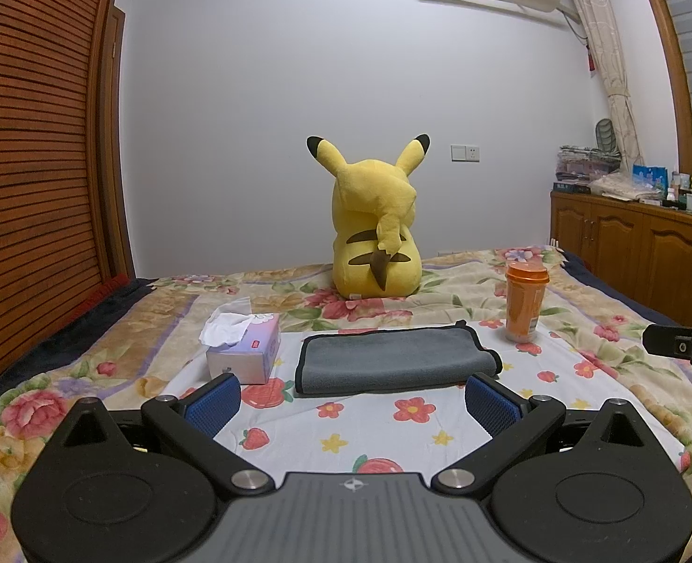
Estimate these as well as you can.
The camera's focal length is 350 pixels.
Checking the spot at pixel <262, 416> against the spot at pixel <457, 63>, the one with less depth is the spot at pixel <262, 416>.
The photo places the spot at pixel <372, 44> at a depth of 1.6 meters.
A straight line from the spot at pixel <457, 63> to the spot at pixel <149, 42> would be 1.8 meters long.
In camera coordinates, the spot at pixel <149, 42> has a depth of 1.5 meters.
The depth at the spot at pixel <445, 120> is 1.7 meters.
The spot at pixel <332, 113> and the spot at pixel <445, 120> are 0.6 meters apart.
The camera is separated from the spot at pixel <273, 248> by 1.9 meters.
